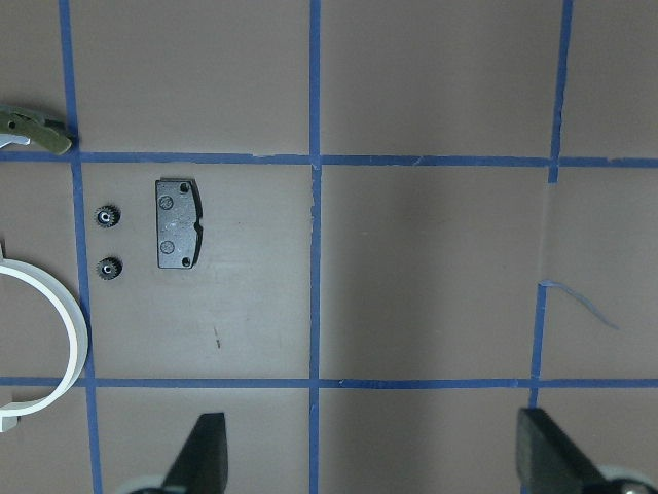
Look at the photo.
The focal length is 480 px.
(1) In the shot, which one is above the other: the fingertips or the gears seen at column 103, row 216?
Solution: the gears seen at column 103, row 216
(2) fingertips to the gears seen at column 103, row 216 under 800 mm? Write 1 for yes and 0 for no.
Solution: 1
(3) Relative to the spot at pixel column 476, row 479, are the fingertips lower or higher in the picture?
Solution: higher
